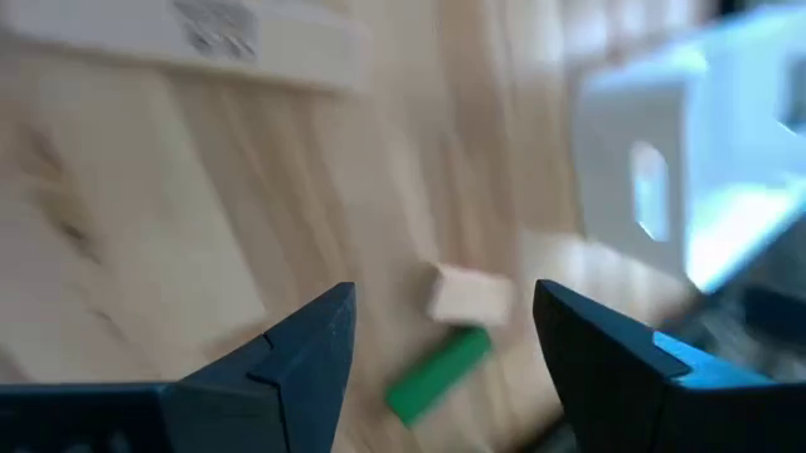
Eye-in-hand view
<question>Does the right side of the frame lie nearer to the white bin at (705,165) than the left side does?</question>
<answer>yes</answer>
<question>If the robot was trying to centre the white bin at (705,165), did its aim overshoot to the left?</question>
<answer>yes</answer>
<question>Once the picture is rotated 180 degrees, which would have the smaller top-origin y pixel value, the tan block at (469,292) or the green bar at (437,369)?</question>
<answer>the green bar</answer>
